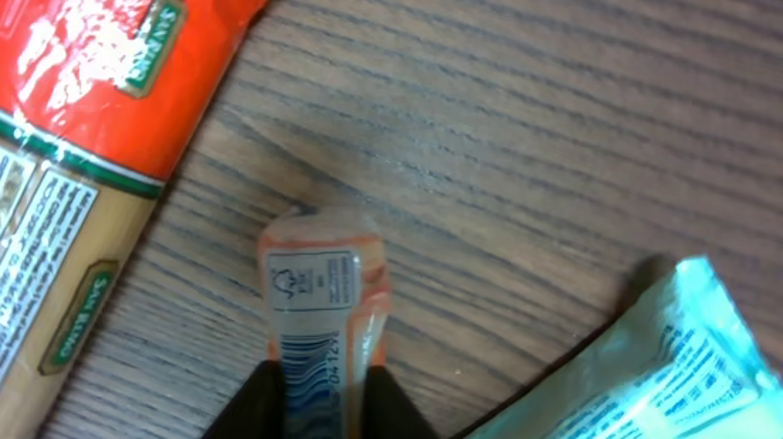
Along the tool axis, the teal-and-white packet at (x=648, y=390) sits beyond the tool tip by 0.6 in.
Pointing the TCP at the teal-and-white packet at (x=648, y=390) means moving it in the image down.
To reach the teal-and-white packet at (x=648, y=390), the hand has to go right.
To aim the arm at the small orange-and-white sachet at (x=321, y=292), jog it 0.0 in left and 0.9 in up.
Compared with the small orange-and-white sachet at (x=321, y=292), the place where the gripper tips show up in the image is lower.
